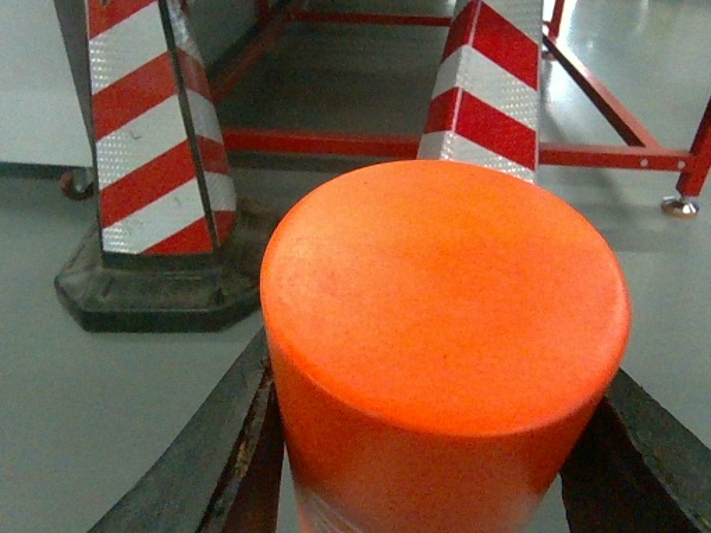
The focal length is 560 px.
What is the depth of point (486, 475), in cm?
6.3
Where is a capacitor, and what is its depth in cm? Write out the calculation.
Position in the image: (447, 292)
Edges: (269, 351), (625, 351)
Size in the image = 625 - 269 = 356 px
True size ~ 4.1 cm
Distance = focal length * true size / size in the image = 560 * 4.1 / 356 = 6.4 cm
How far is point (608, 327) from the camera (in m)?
0.065
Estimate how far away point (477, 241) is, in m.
0.069
